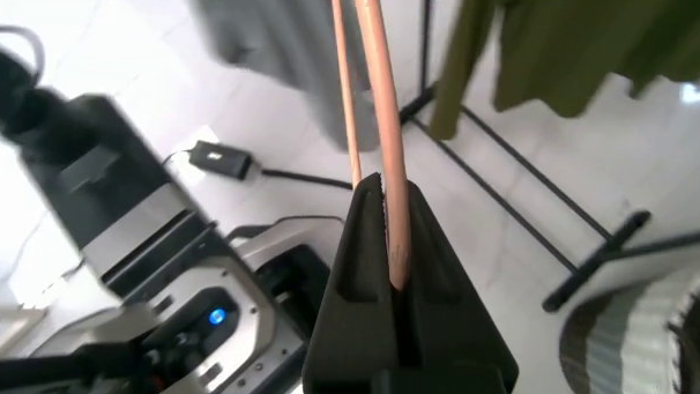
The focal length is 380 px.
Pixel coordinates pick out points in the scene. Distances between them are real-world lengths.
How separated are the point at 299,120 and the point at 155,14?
2.641 ft

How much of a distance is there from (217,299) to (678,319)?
0.725 meters

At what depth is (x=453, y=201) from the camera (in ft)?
3.867

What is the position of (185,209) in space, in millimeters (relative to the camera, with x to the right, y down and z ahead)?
(-212, 16, 480)

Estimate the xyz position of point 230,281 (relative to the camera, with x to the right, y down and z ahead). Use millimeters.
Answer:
(-143, 100, 446)

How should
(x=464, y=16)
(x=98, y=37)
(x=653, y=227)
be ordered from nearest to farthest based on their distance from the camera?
1. (x=464, y=16)
2. (x=653, y=227)
3. (x=98, y=37)

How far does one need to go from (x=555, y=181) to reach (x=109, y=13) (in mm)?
1827

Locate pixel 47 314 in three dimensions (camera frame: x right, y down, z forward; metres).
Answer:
(-0.985, 0.384, 1.204)

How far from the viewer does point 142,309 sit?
1.453ft

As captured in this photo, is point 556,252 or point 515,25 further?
point 556,252

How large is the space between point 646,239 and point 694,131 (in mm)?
389

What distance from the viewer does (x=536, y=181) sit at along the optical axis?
1.146 m

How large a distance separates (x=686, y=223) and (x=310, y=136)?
1171 millimetres

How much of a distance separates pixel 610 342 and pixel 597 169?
22.33 inches

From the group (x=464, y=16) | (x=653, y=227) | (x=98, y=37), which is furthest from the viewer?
(x=98, y=37)

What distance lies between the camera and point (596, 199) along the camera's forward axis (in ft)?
3.623

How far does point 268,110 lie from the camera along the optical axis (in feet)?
4.389

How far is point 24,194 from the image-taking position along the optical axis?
4.430ft

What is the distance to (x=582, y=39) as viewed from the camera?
57.8 centimetres

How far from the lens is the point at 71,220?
1.583 ft

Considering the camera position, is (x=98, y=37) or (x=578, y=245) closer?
(x=578, y=245)

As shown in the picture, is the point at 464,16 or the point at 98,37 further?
the point at 98,37

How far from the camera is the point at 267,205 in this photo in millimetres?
1236
